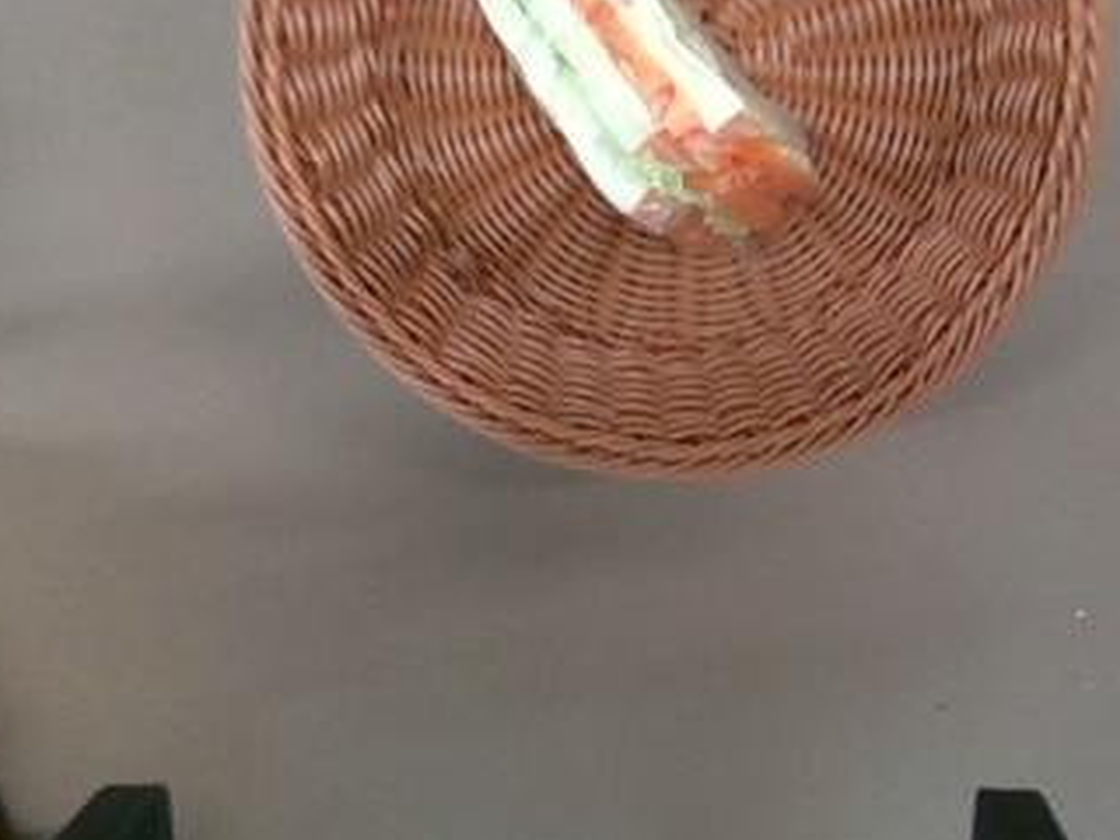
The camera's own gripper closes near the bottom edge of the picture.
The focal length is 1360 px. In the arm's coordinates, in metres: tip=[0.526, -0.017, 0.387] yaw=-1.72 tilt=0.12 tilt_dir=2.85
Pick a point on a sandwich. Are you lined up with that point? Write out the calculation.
Sandwich: at (635, 61)
Going straight down, the gripper lands at: (664, 236)
Error right in the image ~ -0.006 m
Error up in the image ~ 0.071 m
Image right, in the arm's axes = (cos(yaw), sin(yaw)) = (cos(-1.72), sin(-1.72)) = (-0.149, -0.989)
Image up, in the arm's axes = (-sin(yaw), cos(yaw)) = (0.989, -0.149)
Move = error right * image right + error up * image up = -0.006 * (-0.149, -0.989) + 0.071 * (0.989, -0.149) = (0.071, -0.005) m
Target = tip + move = (0.526, -0.017) + (0.071, -0.005) = (0.597, -0.022) m
Distance to move = sqrt(0.071**2 + (-0.005)**2) = 0.071 m
Lined up (within 0.02 m)? 0.071 >= 0.02, so no
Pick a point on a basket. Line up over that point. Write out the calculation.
Basket: at (397, 218)
Going straight down, the gripper lands at: (664, 236)
Error right in the image ~ -0.100 m
Error up in the image ~ 0.008 m
Image right, in the arm's axes = (cos(yaw), sin(yaw)) = (cos(-1.72), sin(-1.72)) = (-0.149, -0.989)
Image up, in the arm's axes = (-sin(yaw), cos(yaw)) = (0.989, -0.149)
Move = error right * image right + error up * image up = -0.100 * (-0.149, -0.989) + 0.008 * (0.989, -0.149) = (0.023, 0.098) m
Target = tip + move = (0.526, -0.017) + (0.023, 0.098) = (0.549, 0.081) m
Distance to move = sqrt(0.023**2 + 0.098**2) = 0.101 m
Lined up before the move (within 0.02 m)? 0.101 >= 0.02, so no
